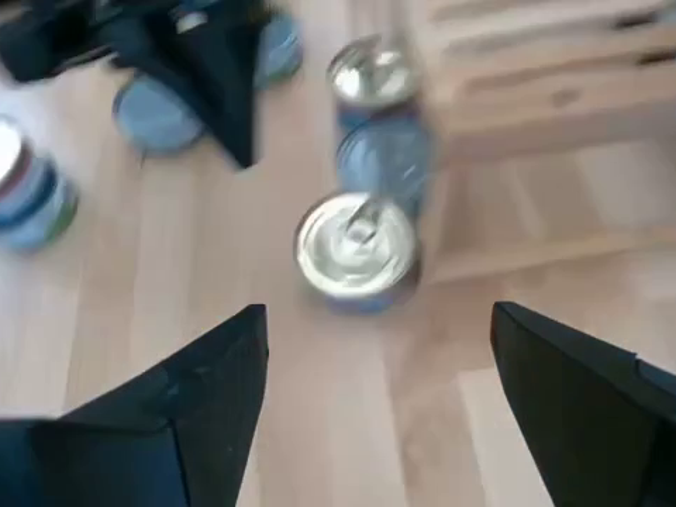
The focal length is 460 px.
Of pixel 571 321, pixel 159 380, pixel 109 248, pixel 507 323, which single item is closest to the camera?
pixel 159 380

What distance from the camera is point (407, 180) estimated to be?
0.359 metres

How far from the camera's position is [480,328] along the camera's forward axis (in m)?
0.330

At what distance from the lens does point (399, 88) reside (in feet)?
1.269

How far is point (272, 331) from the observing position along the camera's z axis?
346mm

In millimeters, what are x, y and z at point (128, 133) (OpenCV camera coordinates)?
(-195, -113, 423)

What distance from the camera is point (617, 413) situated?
0.213 ft

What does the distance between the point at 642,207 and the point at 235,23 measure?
33.5cm

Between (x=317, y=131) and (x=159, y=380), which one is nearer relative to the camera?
(x=159, y=380)

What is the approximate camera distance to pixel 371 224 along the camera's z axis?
331mm

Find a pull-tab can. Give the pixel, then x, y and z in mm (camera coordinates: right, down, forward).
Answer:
[358,252], at (14, 0, 321)

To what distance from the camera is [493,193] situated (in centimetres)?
38.3

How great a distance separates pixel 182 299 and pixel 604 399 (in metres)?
0.342

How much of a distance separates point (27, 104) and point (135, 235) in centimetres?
25.0

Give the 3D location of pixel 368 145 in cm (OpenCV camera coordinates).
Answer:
(2.6, -9.0, 38.2)

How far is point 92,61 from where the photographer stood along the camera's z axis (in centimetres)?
23.4

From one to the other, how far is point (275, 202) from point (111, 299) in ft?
0.518

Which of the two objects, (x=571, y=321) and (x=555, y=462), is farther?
(x=571, y=321)
